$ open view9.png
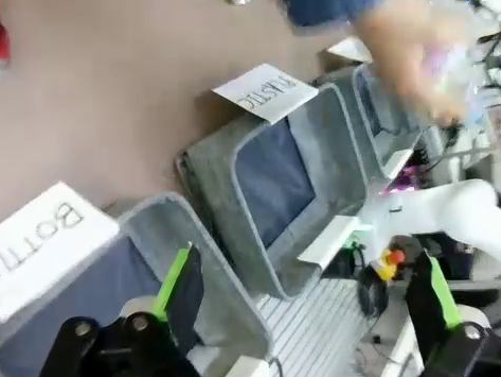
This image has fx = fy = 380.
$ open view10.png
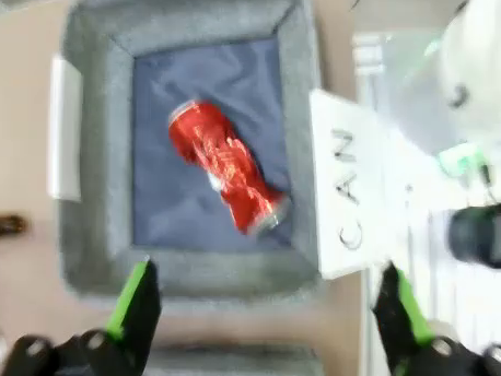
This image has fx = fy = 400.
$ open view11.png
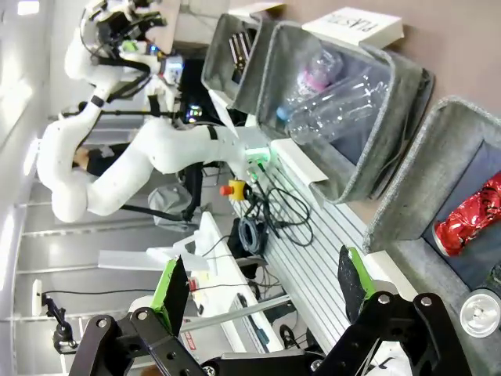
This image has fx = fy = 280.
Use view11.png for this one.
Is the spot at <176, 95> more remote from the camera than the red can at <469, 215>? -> yes
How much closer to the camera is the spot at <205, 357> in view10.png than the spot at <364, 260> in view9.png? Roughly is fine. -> 27 inches
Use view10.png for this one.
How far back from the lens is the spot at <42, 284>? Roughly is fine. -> 16 inches
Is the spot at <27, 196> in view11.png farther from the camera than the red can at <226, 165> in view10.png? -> yes
